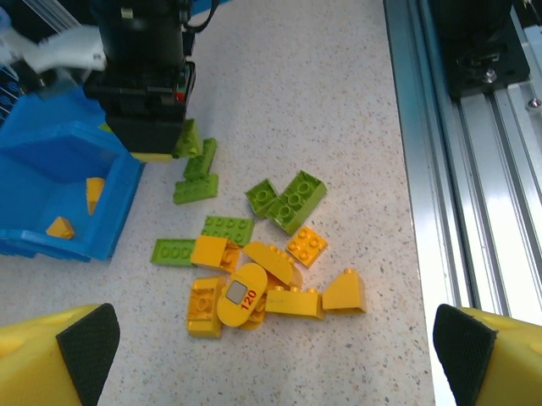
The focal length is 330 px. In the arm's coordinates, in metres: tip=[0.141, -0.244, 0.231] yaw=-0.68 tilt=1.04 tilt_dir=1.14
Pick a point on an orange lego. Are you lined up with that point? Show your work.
Orange lego: pixel (307, 244)
Going straight down, the gripper lands at: (382, 365)
Offset right in the picture ~ -0.054 m
Offset up in the picture ~ 0.110 m
Picture right, in the arm's axes = (cos(yaw), sin(yaw)) = (cos(-0.68), sin(-0.68)) = (0.778, -0.629)
Picture up, in the arm's axes = (-sin(yaw), cos(yaw)) = (0.629, 0.778)
Move = offset right * picture right + offset up * picture up = -0.054 * (0.778, -0.629) + 0.110 * (0.629, 0.778) = (0.027, 0.120) m
Target = tip + move = (0.141, -0.244) + (0.027, 0.120) = (0.168, -0.124) m
Distance to move = sqrt(0.027**2 + 0.120**2) = 0.123 m
Lined up (within 0.02 m)? 0.123 >= 0.02, so no
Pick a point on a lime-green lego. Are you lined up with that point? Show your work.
Lime-green lego: pixel (204, 188)
Going straight down, the gripper lands at: (382, 365)
Offset right in the picture ~ -0.186 m
Offset up in the picture ~ 0.206 m
Picture right, in the arm's axes = (cos(yaw), sin(yaw)) = (cos(-0.68), sin(-0.68)) = (0.778, -0.629)
Picture up, in the arm's axes = (-sin(yaw), cos(yaw)) = (0.629, 0.778)
Move = offset right * picture right + offset up * picture up = -0.186 * (0.778, -0.629) + 0.206 * (0.629, 0.778) = (-0.015, 0.277) m
Target = tip + move = (0.141, -0.244) + (-0.015, 0.277) = (0.126, 0.033) m
Distance to move = sqrt((-0.015)**2 + 0.277**2) = 0.277 m
Lined up (within 0.02 m)? 0.277 >= 0.02, so no
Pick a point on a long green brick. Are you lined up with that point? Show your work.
Long green brick: pixel (172, 253)
Going straight down, the gripper lands at: (382, 365)
Offset right in the picture ~ -0.225 m
Offset up in the picture ~ 0.125 m
Picture right, in the arm's axes = (cos(yaw), sin(yaw)) = (cos(-0.68), sin(-0.68)) = (0.778, -0.629)
Picture up, in the arm's axes = (-sin(yaw), cos(yaw)) = (0.629, 0.778)
Move = offset right * picture right + offset up * picture up = -0.225 * (0.778, -0.629) + 0.125 * (0.629, 0.778) = (-0.096, 0.239) m
Target = tip + move = (0.141, -0.244) + (-0.096, 0.239) = (0.045, -0.005) m
Distance to move = sqrt((-0.096)**2 + 0.239**2) = 0.258 m
Lined up (within 0.02 m)? 0.258 >= 0.02, so no
